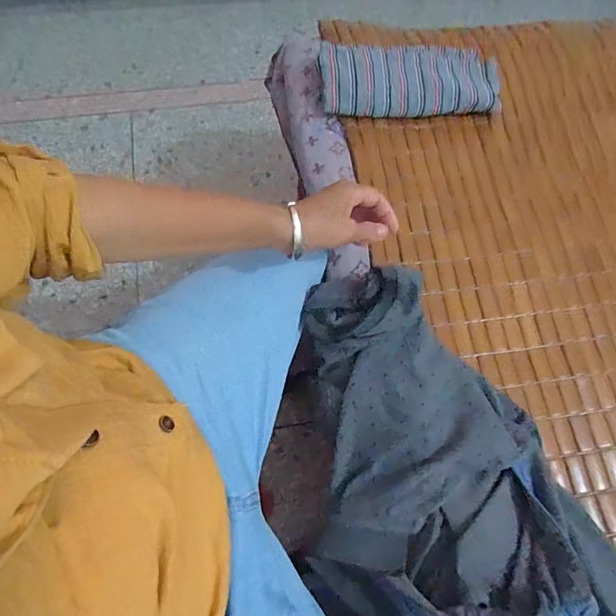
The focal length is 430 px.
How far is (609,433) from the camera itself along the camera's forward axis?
19.55 inches

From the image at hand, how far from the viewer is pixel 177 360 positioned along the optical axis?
41.8 cm

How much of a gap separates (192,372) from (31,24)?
1358mm

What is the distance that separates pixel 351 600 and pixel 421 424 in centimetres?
18.2

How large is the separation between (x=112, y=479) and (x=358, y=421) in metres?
0.28

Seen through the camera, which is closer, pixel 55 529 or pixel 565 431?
pixel 55 529

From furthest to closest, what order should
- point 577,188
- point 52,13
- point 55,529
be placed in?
point 52,13 > point 577,188 > point 55,529

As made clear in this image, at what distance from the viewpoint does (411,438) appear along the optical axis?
0.45 m

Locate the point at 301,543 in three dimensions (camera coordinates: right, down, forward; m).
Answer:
(-0.006, 0.235, 0.433)

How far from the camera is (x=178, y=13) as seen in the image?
1309 millimetres

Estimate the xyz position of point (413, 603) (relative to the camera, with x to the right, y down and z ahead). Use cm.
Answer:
(9.4, 26.6, 39.0)

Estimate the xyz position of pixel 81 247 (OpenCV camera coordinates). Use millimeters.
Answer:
(-173, -46, 331)

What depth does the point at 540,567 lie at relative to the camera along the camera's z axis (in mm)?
385

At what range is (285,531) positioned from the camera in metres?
0.44

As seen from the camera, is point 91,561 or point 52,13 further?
point 52,13

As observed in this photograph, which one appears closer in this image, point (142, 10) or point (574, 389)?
point (574, 389)

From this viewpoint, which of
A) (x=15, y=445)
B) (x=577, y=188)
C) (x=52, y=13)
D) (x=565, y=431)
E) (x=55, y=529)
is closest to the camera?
(x=15, y=445)

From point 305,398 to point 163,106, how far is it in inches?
40.73

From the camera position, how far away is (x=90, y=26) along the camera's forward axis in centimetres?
130.4

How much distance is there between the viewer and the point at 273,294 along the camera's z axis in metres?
0.49

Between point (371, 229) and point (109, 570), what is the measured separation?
0.34 metres

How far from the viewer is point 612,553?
44.6 cm

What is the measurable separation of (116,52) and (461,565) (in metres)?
1.47
